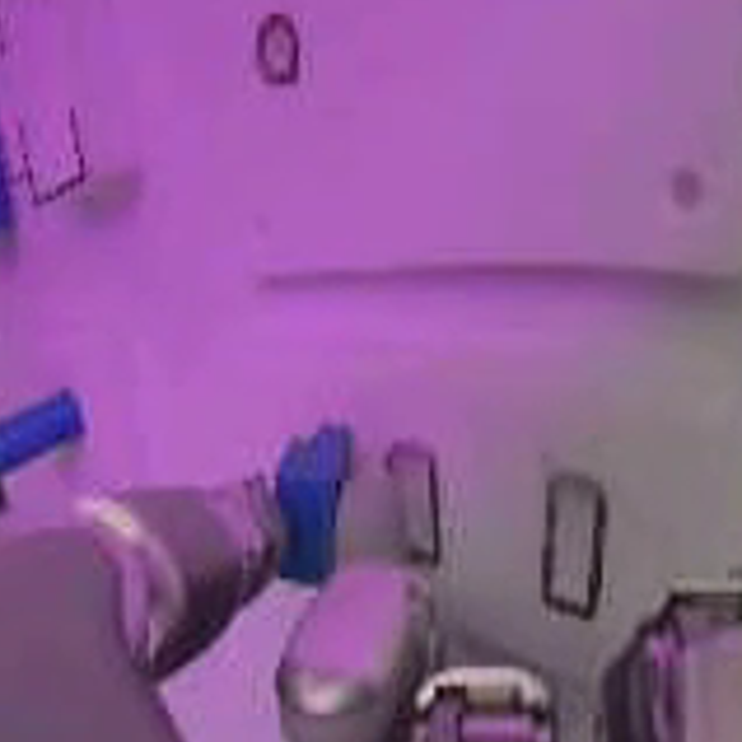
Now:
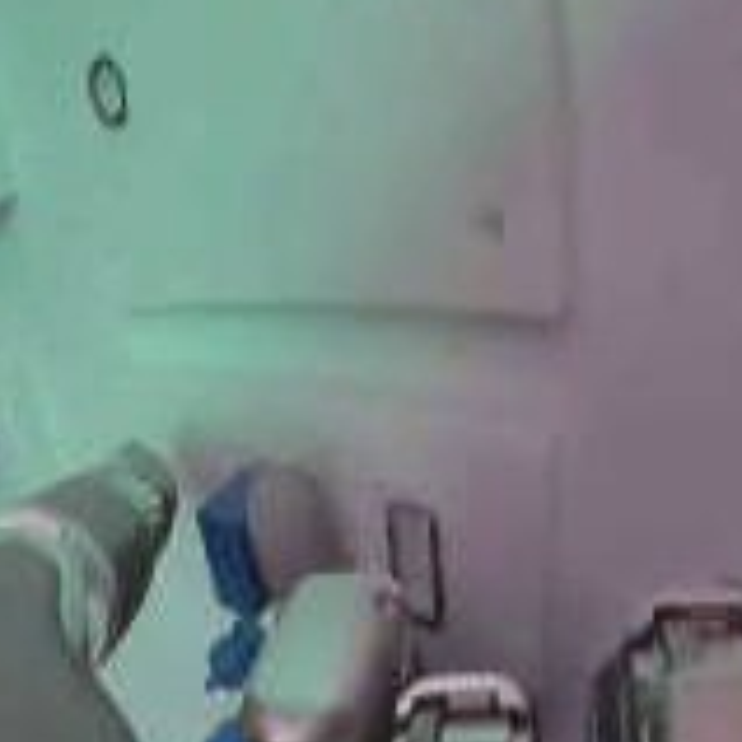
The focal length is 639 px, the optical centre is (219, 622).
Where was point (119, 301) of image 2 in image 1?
[261, 269]
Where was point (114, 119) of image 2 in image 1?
[281, 77]
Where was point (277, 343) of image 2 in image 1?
[444, 309]
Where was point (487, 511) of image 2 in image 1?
[658, 487]
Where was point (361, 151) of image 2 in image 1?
[557, 114]
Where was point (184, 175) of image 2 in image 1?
[357, 134]
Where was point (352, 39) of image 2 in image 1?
[555, 7]
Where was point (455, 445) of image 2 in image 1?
[630, 417]
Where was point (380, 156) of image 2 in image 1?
[576, 119]
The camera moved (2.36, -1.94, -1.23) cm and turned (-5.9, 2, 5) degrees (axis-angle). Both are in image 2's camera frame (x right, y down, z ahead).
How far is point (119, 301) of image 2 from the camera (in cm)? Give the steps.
Same point in image 1: (261, 269)
Lens distortion: too large to triangulate
Estimated depth ~ 15.2 cm
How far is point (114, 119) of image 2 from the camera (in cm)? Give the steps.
Same point in image 1: (281, 77)
Lens distortion: too large to triangulate
Estimated depth ~ 12.2 cm
